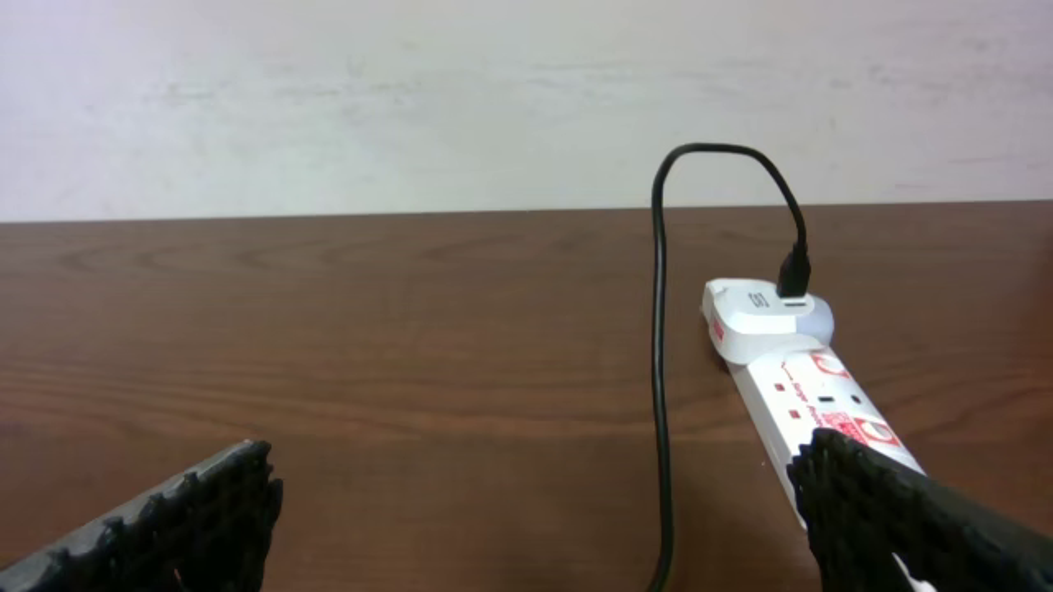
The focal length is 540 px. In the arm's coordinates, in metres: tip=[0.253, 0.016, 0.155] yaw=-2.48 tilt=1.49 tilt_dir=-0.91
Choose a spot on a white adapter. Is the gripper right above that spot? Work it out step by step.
White adapter: at (769, 329)
Spot straight below the gripper: below the picture
Error right in the picture: about 0.143 m
Error up in the picture: about 0.205 m
Picture right, in the arm's axes = (cos(yaw), sin(yaw)) = (cos(-2.48), sin(-2.48)) = (-0.789, -0.614)
Picture up, in the arm's axes = (-sin(yaw), cos(yaw)) = (0.614, -0.789)
Move = error right * picture right + error up * picture up = 0.143 * (-0.789, -0.614) + 0.205 * (0.614, -0.789) = (0.013, -0.250) m
Target = tip + move = (0.253, 0.016) + (0.013, -0.250) = (0.266, -0.234) m
Length of the move = sqrt(0.013^2 + (-0.250)^2) = 0.250 m
Lined up (within 0.02 m)? 0.250 >= 0.02, so no
